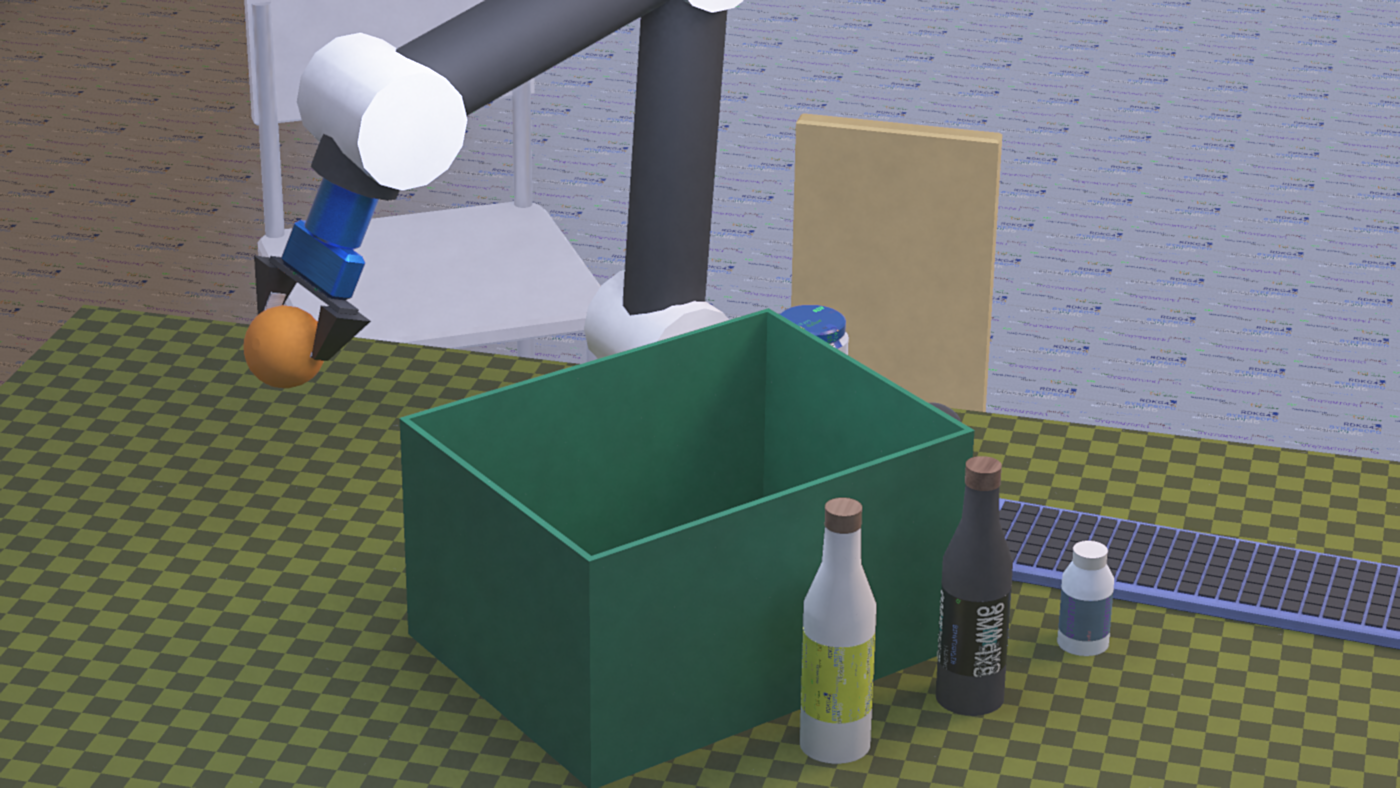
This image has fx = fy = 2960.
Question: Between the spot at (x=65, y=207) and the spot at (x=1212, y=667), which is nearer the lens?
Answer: the spot at (x=1212, y=667)

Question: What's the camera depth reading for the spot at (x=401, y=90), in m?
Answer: 2.61 metres

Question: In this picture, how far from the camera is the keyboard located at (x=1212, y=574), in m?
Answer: 2.75 metres

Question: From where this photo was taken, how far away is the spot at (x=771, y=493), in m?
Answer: 2.85 metres

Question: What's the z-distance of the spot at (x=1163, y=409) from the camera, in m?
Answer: 4.91 metres

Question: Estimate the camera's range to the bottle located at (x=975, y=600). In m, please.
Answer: 2.51 metres

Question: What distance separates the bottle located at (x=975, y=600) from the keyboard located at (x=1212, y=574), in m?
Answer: 0.34 metres

